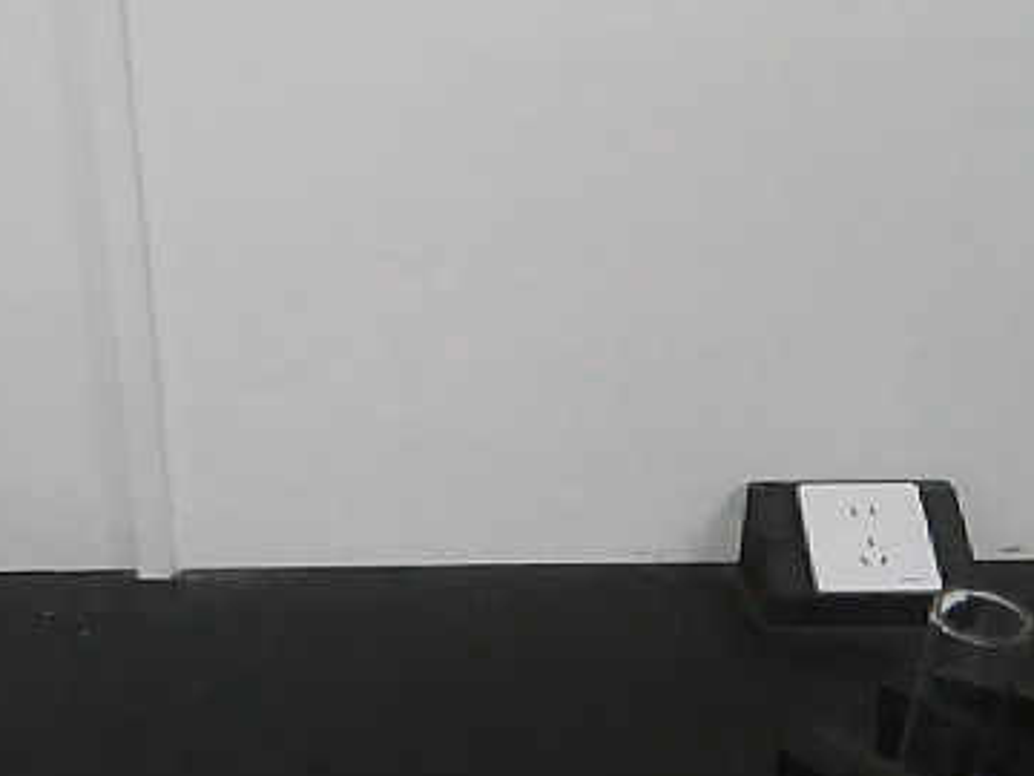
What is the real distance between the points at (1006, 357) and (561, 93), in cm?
37.5
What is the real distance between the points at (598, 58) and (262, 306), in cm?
27.6
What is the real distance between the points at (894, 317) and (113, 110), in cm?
54.6
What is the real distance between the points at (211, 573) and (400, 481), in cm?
15.6
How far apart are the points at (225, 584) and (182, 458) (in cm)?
9.7
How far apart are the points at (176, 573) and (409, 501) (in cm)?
18.1
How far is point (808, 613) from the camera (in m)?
0.968
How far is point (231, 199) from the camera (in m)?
0.938
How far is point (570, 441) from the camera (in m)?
1.018
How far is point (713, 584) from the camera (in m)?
1.033
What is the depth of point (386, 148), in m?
0.924
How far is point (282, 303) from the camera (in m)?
0.971
